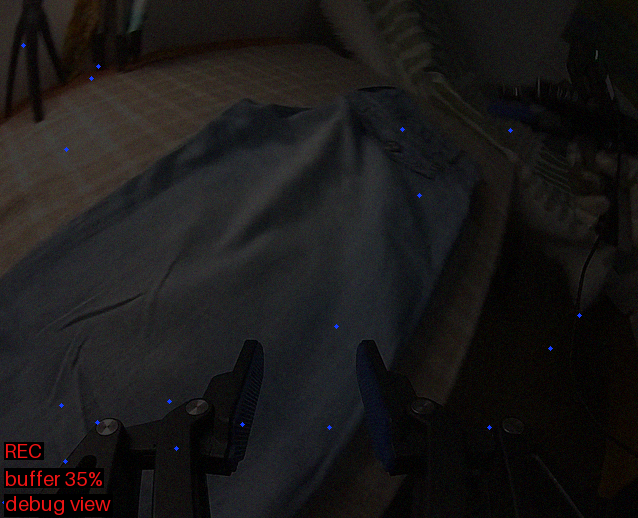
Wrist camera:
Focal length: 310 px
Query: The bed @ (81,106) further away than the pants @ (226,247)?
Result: yep
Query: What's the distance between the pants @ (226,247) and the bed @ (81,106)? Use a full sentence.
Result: The segment joining the pants @ (226,247) and the bed @ (81,106) has a length of 33.1cm.
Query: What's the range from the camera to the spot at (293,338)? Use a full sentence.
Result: Seen from the camera, the spot at (293,338) lies at a depth of 18.6cm.
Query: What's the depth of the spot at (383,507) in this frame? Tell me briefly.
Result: The camera depth at the spot at (383,507) is 13.8cm.
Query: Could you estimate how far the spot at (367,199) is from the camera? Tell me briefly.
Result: The spot at (367,199) lies at roughly 26.7cm from the camera.
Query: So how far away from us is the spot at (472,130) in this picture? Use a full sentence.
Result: Looking through the camera, the spot at (472,130) is about 59.6cm away.
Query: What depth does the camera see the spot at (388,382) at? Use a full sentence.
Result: Relative to the camera, the spot at (388,382) sits at a depth of 9.1cm.
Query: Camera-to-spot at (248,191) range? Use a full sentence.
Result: Seen from the camera, the spot at (248,191) lies at a depth of 24.6cm.
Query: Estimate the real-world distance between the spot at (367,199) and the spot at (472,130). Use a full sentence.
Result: A string stretched from the spot at (367,199) to the spot at (472,130) would measure 50.9cm.
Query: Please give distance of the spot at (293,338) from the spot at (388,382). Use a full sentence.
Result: The spot at (293,338) and the spot at (388,382) sit about 10.2cm from each other.
